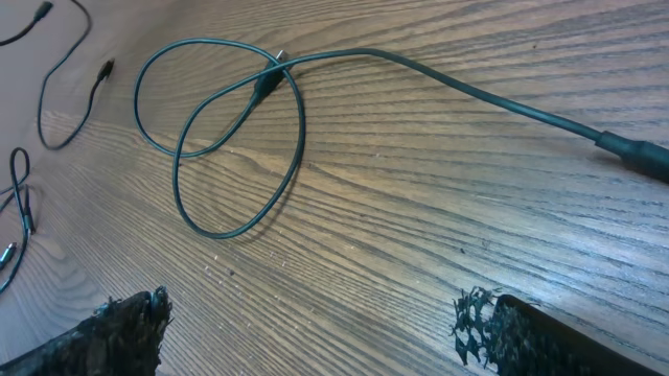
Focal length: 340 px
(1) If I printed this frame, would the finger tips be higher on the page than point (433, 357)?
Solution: yes
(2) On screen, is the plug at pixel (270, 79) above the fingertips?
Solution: yes
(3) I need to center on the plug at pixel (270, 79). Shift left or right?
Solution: left
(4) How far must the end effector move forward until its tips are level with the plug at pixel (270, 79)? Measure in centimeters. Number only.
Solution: 21.3
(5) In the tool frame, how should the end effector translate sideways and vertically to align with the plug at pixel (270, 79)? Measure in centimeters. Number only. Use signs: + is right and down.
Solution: (-5.1, -3.6)
